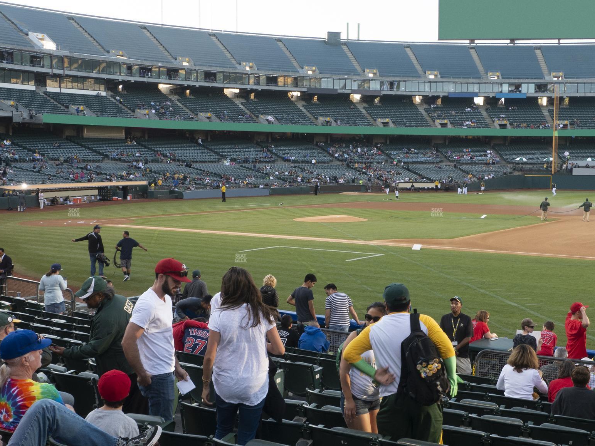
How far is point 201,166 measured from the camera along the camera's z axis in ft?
238

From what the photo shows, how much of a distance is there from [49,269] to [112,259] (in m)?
3.15

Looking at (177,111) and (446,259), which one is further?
(177,111)

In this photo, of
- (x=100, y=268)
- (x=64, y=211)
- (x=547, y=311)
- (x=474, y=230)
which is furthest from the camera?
(x=64, y=211)

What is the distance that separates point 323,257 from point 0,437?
22.0m

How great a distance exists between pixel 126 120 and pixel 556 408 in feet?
233

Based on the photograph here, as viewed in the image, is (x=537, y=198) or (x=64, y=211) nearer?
(x=64, y=211)

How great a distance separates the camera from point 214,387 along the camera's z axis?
605cm

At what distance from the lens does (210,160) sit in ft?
247

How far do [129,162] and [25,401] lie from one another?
6611cm

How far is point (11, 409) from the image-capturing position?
5098 mm

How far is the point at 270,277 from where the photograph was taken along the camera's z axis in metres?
12.1

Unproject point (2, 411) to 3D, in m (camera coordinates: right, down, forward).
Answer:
(-2.31, 1.48, 5.14)

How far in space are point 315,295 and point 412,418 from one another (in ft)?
47.6

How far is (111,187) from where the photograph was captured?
59.6 m

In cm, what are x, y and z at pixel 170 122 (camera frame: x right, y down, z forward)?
(-1492, -1187, 7653)

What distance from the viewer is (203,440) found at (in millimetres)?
5369

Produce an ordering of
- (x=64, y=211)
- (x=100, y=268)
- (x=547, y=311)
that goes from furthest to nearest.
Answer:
(x=64, y=211) → (x=100, y=268) → (x=547, y=311)

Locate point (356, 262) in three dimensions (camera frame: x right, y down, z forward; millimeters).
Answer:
(2337, 1550, 25221)

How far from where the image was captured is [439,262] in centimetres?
2514

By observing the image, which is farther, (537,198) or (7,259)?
(537,198)

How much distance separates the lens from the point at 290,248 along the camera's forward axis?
28.7m

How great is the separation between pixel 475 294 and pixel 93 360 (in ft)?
43.0
